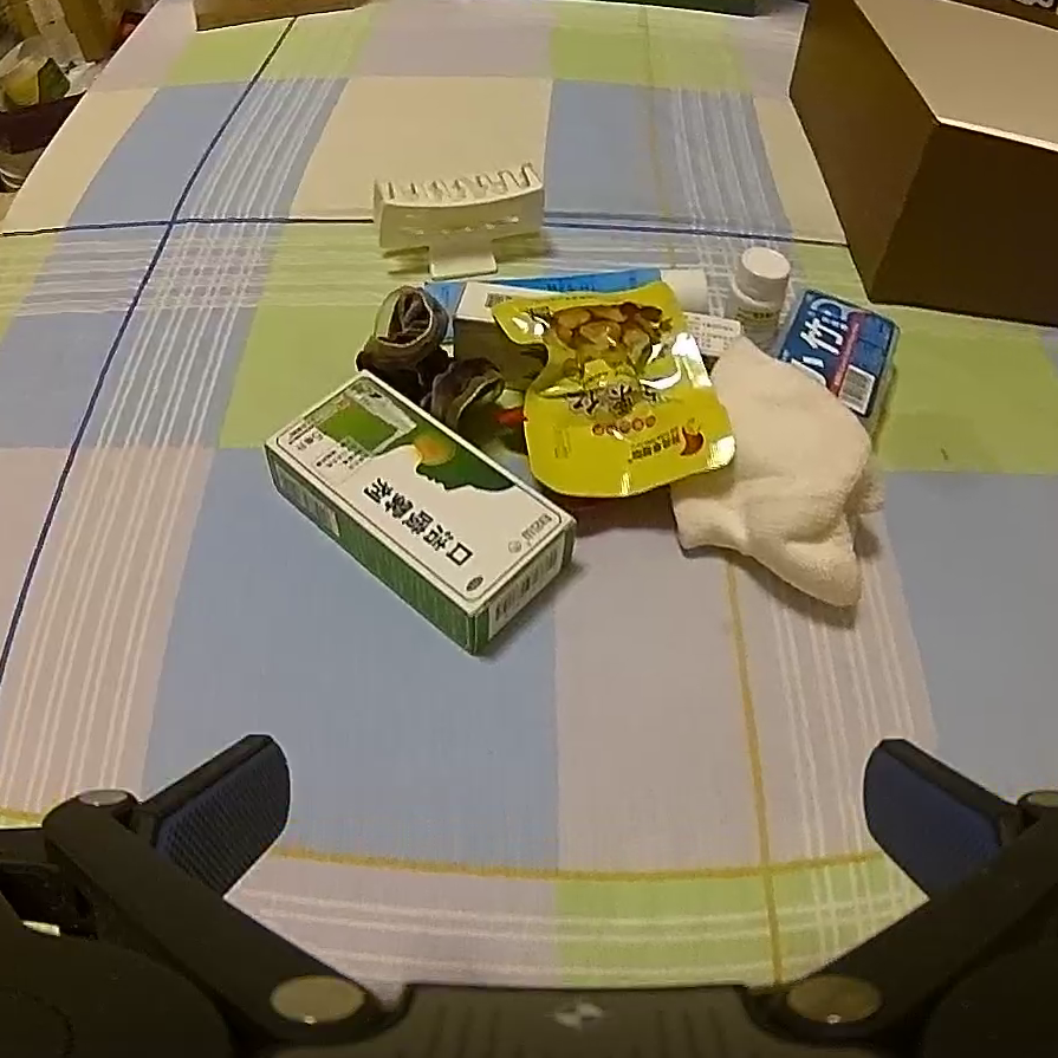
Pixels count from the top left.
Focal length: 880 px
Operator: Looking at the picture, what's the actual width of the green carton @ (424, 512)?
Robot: ~6.1 cm
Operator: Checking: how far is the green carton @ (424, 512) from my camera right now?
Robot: ~31.7 cm
